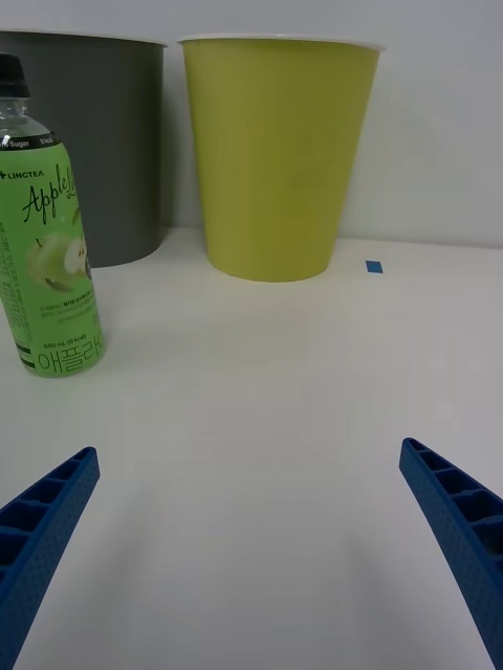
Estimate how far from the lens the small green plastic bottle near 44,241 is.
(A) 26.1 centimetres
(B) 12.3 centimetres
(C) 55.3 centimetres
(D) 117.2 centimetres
(A)
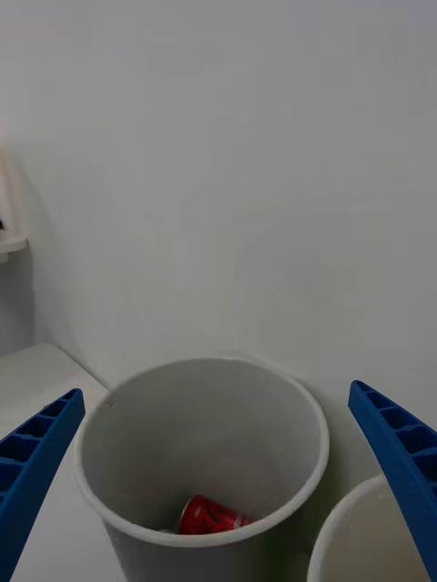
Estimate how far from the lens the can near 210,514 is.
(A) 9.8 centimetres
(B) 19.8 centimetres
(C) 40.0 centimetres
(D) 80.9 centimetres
(C)
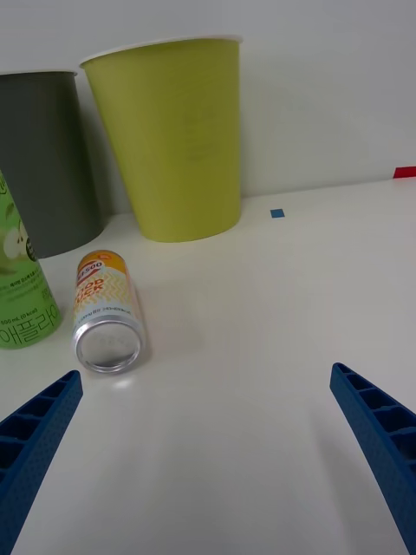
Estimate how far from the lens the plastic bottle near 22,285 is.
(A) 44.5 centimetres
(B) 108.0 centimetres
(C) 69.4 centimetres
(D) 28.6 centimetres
(D)
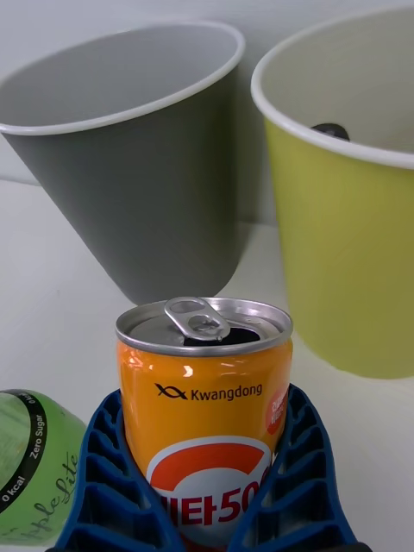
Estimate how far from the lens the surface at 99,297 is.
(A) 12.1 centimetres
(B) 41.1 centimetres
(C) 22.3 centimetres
(B)
